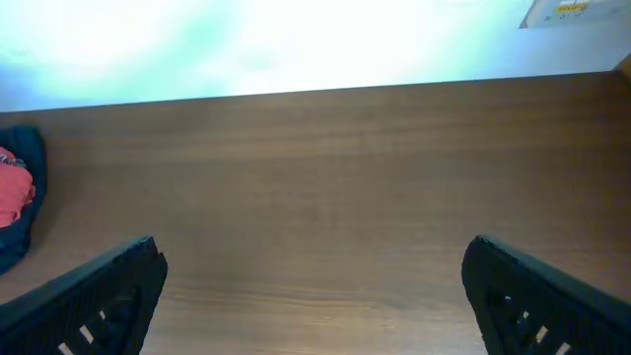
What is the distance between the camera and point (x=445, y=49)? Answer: roughly 550 mm
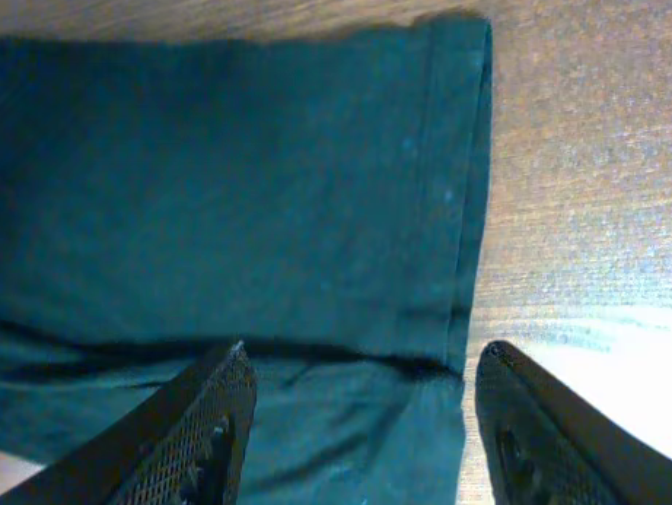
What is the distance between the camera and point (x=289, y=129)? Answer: roughly 246 mm
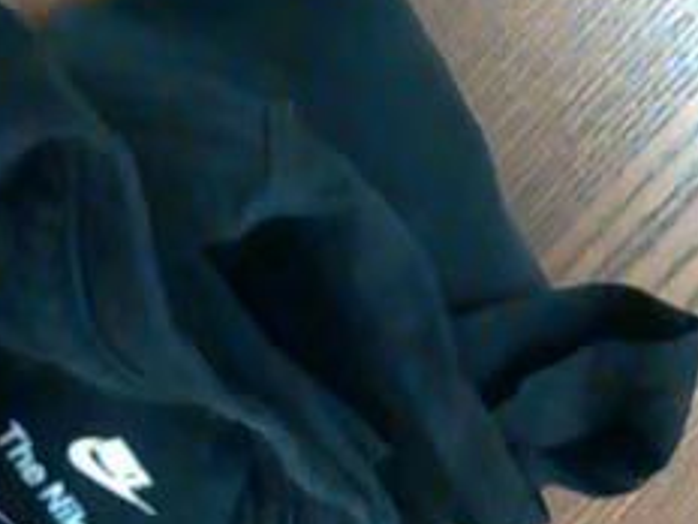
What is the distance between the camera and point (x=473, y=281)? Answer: roughly 199 mm
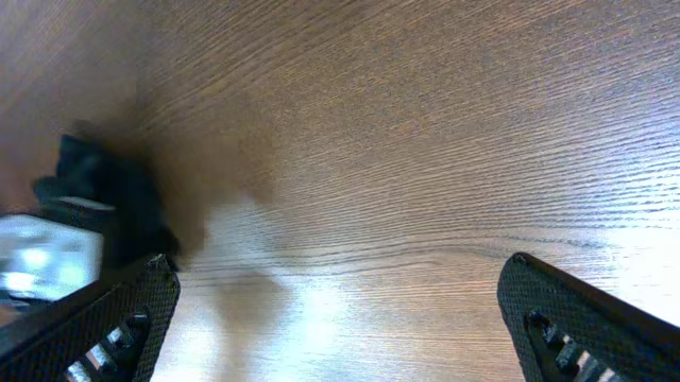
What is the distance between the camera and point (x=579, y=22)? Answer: roughly 163 mm
